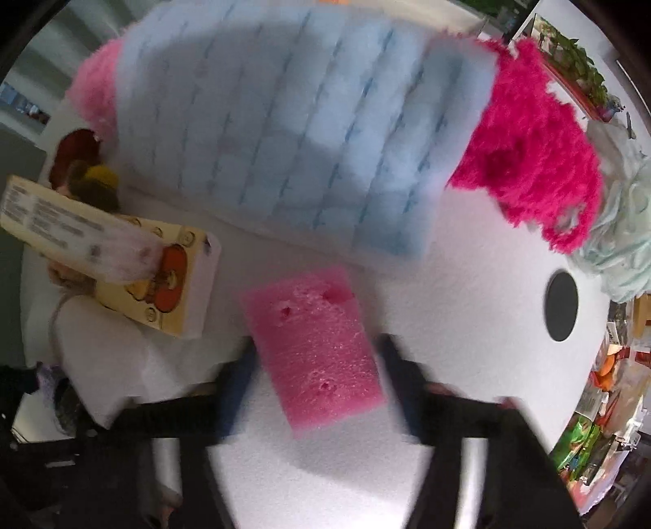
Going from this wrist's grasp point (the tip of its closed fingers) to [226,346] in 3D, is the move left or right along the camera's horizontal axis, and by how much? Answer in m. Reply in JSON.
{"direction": "left", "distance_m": 0.047}

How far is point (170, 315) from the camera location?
0.10 m

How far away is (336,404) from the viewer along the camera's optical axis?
4.04 inches

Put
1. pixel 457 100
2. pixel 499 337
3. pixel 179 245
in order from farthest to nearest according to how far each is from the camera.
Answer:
pixel 499 337, pixel 179 245, pixel 457 100

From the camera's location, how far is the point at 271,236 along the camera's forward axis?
120 millimetres

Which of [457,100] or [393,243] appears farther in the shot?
[393,243]

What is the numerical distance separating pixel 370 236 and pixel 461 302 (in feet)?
0.20

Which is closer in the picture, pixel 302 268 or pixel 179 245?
pixel 179 245

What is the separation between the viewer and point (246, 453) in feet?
0.37

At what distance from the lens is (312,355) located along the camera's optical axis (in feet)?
0.34

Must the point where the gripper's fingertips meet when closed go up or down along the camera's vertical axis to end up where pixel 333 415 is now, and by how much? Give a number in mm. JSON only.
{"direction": "down", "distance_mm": 27}

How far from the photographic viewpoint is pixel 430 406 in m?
0.07

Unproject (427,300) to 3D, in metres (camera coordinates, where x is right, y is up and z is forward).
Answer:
(0.055, -0.012, 0.118)

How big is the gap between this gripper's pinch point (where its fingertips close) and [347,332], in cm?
2.9

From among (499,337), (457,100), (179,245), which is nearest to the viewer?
(457,100)

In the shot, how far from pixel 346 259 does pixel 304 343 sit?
0.145 feet

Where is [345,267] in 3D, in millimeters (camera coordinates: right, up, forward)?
(13, 5, 119)

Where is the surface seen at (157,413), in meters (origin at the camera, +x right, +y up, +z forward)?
(-0.053, -0.044, 0.060)

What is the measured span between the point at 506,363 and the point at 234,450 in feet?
0.56

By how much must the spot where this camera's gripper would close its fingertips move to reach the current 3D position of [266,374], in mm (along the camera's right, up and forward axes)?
(-27, -11, -14)

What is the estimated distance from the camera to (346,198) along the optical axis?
11.1cm

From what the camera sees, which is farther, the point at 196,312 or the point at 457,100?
the point at 196,312

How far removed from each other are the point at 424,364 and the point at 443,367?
0.042 feet

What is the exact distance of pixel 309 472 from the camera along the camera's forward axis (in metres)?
0.11

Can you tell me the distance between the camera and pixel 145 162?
4.28 inches

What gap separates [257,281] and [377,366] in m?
0.07

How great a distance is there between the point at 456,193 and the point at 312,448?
16.4 cm
